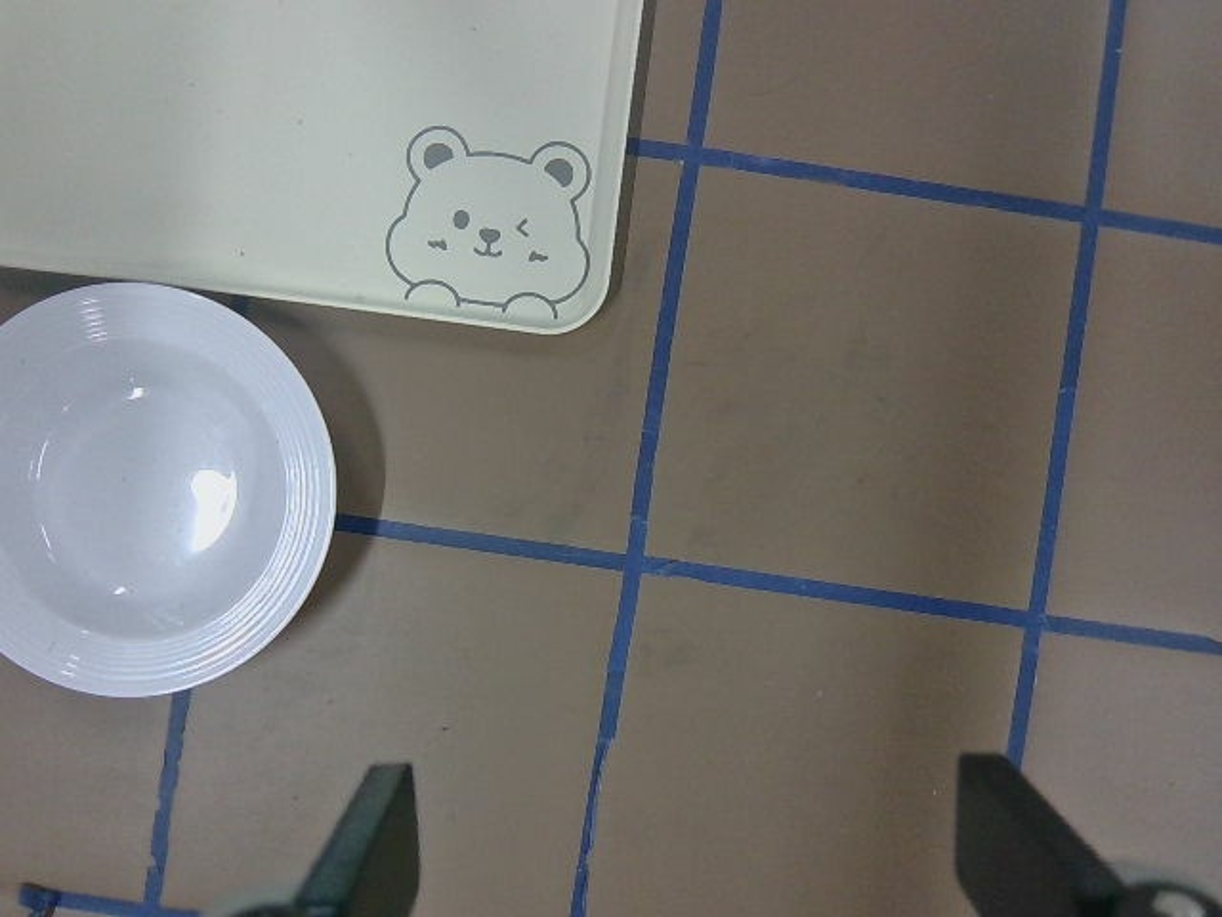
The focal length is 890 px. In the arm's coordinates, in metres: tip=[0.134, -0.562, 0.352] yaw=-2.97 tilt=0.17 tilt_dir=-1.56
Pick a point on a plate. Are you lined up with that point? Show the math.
Plate: at (144, 490)
Where the gripper would land: (623, 594)
Gap right in the image ≈ -0.271 m
Gap up in the image ≈ 0.067 m
Image right, in the arm's axes = (cos(yaw), sin(yaw)) = (cos(-2.97), sin(-2.97)) = (-0.985, -0.171)
Image up, in the arm's axes = (-sin(yaw), cos(yaw)) = (0.171, -0.985)
Move = gap right × image right + gap up × image up = -0.271 × (-0.985, -0.171) + 0.067 × (0.171, -0.985) = (0.278, -0.020) m
Target = tip + move = (0.134, -0.562) + (0.278, -0.020) = (0.412, -0.582) m
Distance to move = √(0.278² + (-0.020)²) = 0.279 m
Lined up (within 0.02 m)? 0.279 ≥ 0.02, so no
